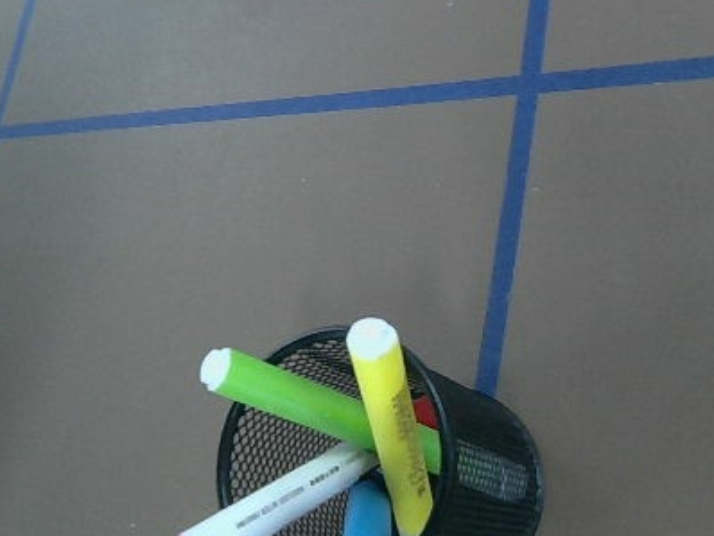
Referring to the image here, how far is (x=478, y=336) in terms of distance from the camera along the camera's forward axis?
0.359m

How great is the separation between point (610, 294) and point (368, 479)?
0.462 ft

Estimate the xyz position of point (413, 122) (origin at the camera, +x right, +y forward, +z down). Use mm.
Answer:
(29, 423, -74)

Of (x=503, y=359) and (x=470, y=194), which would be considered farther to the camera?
(x=470, y=194)

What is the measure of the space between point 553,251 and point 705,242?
0.061m

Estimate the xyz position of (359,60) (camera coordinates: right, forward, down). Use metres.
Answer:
(0.002, 0.458, -0.114)

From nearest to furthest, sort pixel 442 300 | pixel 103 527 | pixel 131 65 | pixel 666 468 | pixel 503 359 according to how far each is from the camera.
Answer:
pixel 666 468, pixel 503 359, pixel 442 300, pixel 103 527, pixel 131 65

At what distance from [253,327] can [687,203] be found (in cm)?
20.8

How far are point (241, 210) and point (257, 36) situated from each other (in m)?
0.121

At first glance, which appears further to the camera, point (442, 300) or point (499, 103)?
point (499, 103)

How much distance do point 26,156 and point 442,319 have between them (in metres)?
0.327

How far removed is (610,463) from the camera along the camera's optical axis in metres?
0.314

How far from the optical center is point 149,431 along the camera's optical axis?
410 millimetres

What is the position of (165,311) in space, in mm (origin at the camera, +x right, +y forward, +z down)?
(-101, 440, 23)

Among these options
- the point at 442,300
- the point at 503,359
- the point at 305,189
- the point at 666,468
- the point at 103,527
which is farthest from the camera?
the point at 305,189

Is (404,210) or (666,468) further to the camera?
(404,210)

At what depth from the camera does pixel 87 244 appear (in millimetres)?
487

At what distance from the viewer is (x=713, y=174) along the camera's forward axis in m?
0.346

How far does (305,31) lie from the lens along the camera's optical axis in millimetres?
486

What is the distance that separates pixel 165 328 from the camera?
0.434 metres

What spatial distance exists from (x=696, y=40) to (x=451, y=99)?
0.380 ft

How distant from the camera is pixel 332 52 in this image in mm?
469

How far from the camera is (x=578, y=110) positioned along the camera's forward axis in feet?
1.267
